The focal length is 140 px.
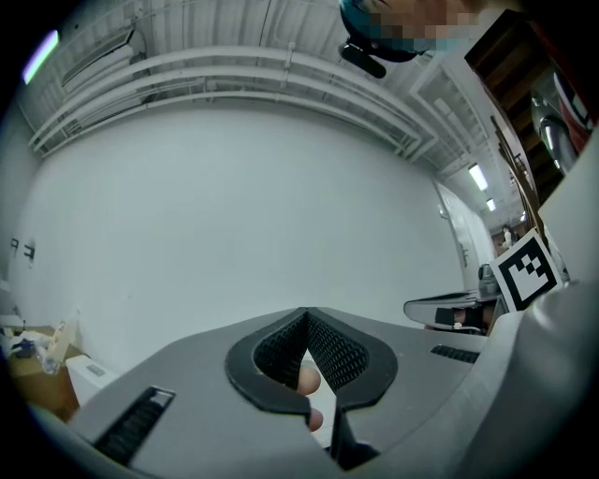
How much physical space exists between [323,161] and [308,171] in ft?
0.581

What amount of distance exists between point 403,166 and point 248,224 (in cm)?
175.1

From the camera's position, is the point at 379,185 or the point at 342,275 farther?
the point at 379,185

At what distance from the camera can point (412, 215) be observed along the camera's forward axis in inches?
39.99

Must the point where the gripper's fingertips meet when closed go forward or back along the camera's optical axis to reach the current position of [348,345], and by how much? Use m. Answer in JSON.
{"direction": "back", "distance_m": 0.045}

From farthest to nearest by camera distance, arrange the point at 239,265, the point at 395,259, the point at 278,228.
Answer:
the point at 395,259 → the point at 278,228 → the point at 239,265

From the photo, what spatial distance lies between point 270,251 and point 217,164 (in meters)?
0.584

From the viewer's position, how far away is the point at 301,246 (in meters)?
0.649

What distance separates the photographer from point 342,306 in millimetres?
600

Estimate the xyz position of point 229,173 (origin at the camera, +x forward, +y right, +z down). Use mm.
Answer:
(672, -386, -353)

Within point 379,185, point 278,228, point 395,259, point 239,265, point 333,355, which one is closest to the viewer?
point 333,355

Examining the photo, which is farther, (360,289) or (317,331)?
(360,289)

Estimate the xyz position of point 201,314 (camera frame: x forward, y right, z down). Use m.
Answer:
(0.439, -0.385, 0.293)

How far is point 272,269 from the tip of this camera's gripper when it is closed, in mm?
491

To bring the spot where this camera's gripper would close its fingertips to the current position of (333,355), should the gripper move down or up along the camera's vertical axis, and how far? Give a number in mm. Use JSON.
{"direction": "down", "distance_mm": 21}

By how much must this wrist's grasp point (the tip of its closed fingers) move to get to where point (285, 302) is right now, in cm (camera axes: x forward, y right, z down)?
(43.5, -7.2, 20.7)

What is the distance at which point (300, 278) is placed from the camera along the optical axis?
23.49 inches

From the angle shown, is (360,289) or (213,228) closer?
(213,228)

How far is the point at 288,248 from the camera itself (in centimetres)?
62.9

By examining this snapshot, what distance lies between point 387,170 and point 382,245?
811mm

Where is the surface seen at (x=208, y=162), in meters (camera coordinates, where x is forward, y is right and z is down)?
(0.657, -0.529, -0.436)

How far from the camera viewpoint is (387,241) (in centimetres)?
82.2

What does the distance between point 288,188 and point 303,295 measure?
545 millimetres

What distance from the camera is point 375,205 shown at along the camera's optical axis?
0.900m

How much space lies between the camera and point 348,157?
3.292 ft

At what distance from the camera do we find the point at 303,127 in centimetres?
98.3

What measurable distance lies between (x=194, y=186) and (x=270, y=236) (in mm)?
478
